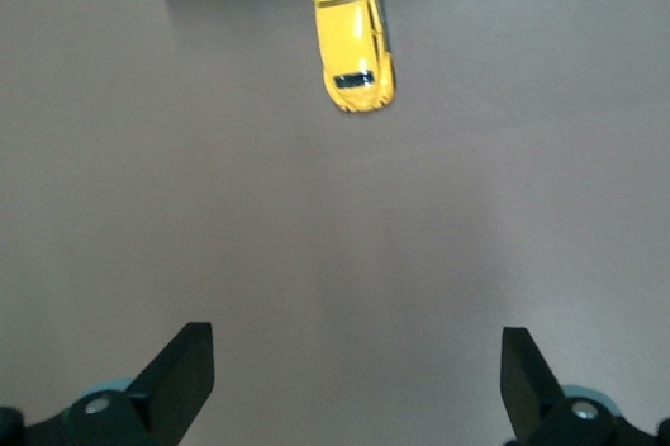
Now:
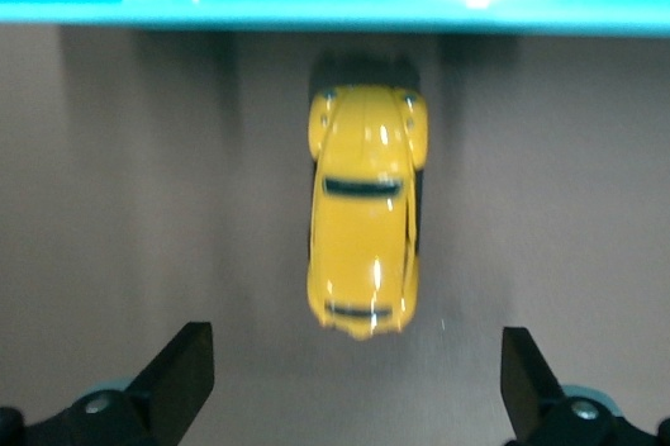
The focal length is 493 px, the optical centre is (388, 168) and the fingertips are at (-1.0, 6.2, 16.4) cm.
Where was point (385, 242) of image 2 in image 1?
[359, 28]
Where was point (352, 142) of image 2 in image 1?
out of view
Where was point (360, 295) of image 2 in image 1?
[351, 68]
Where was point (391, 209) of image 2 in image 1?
[359, 8]
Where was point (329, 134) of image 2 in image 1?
out of view
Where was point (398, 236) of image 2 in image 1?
[366, 23]
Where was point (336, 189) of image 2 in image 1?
[325, 4]
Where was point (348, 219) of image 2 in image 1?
[335, 19]
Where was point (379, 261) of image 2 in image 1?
[358, 44]
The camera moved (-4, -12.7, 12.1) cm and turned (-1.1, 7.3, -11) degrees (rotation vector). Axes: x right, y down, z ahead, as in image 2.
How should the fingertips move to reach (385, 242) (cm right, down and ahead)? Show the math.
Match in image 1: (359, 28)
Lens distortion: small
Without the rotation = (359, 28) rotated by (1.1, -7.3, 11) degrees = (324, 7)
Parallax in y = 7 - 242 = -235 px
Pixels from centre = 7 - 168 = -161 px
Depth = (focal length * move down - pixels from centre * move ahead) / parallax = (493 * (-12.7) - (-161) * 12.1) / (-235) = (-6261.1 - (-1948.1)) / (-235) = -4313 / (-235) = 18.4 cm
Right of the camera = (x - centre x) * depth / focal length = (385 - 388) * 18.4 / 493 = -0.1 cm
Down from the camera = (y - centre y) * depth / focal length = (242 - 168) * 18.4 / 493 = 2.8 cm
From the fingertips = (right, down, depth) - fingertips = (-0.1, 2.8, 18.4) - (-1.0, 6.2, 16.4) = (0.9, -3.4, 2.0) cm
Between the fingers? no
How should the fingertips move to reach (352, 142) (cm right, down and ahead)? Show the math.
Match in image 1: out of view, so can't triangulate
Depth by eye ≈ 18.5 cm
Right of the camera = (x - centre x) * depth / focal length = (352 - 388) * 18.5 / 493 = -1.4 cm
Down from the camera = (y - centre y) * depth / focal length = (142 - 168) * 18.5 / 493 = -1.0 cm
From the fingertips = (right, down, depth) - fingertips = (-1.4, -1.0, 18.5) - (-1.0, 6.2, 16.4) = (-0.4, -7.2, 2.1) cm
Between the fingers? no
